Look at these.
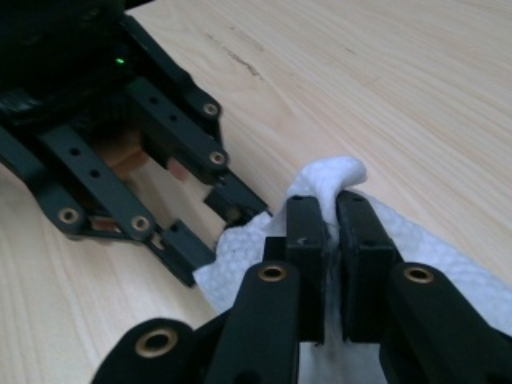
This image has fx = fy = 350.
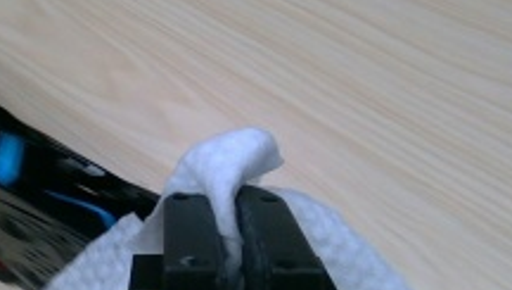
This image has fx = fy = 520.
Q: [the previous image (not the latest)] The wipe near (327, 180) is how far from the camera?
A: 97 mm.
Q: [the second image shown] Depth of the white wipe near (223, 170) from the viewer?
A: 99 mm.
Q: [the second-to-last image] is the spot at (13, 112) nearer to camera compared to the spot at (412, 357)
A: No.
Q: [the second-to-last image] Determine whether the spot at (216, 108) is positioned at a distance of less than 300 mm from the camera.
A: Yes.
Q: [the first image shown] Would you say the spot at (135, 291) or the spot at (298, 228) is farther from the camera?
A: The spot at (135, 291).
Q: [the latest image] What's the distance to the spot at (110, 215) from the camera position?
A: 121 mm.
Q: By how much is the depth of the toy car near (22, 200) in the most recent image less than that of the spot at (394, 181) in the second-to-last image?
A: 77 mm.
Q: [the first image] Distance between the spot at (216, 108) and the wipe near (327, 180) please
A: 72 mm.
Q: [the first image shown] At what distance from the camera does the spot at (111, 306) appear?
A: 183 mm.
